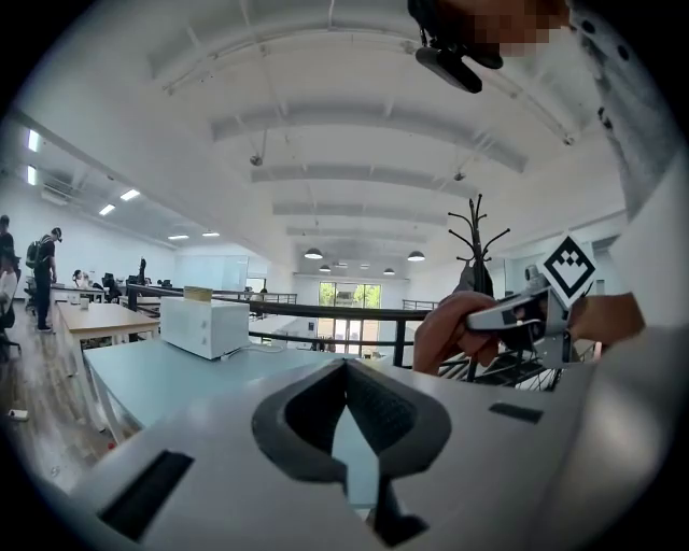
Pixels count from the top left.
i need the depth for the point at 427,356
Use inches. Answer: 8.3 inches or so.
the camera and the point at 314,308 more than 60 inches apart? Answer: No.
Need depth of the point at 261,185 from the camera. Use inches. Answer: The depth is 142.5 inches.
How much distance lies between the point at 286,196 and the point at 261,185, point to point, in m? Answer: That's roughly 0.787 metres.
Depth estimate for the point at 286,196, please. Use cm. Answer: The camera is 420.0 centimetres from the point at 286,196.
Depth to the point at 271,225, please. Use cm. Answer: Roughly 490.2 centimetres from the viewpoint.
